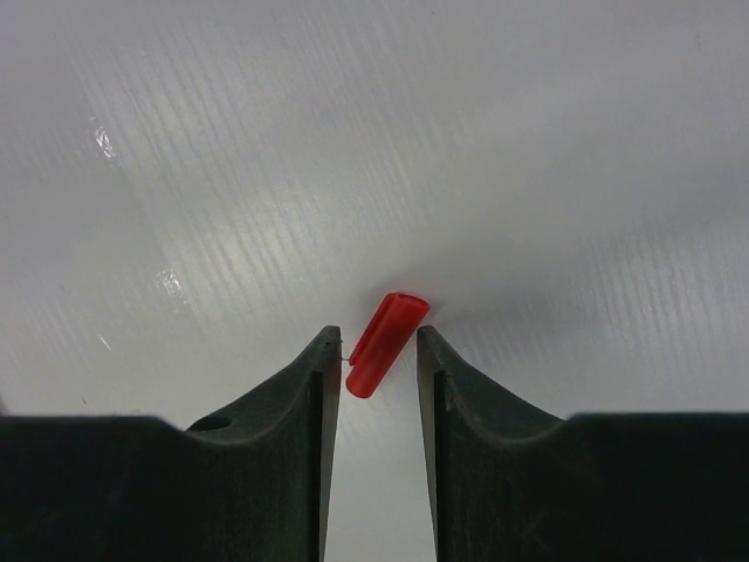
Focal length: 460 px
- does the short red plastic cap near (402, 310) fall within 3 centimetres of gripper tips
- yes
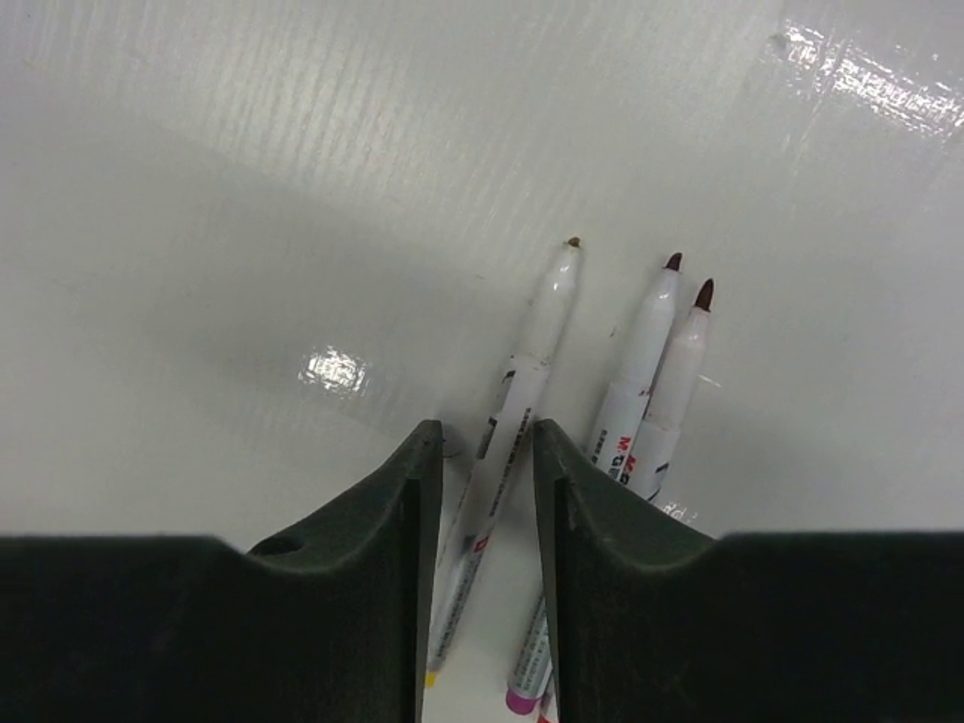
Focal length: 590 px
- does the purple cap fall within 6 centimetres of gripper tips
- no
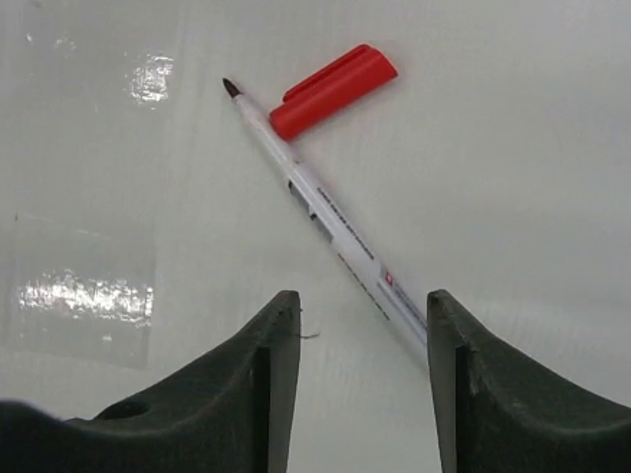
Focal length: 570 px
- does the short red plastic cap fall within 3.1 centimetres of gripper tips
- no
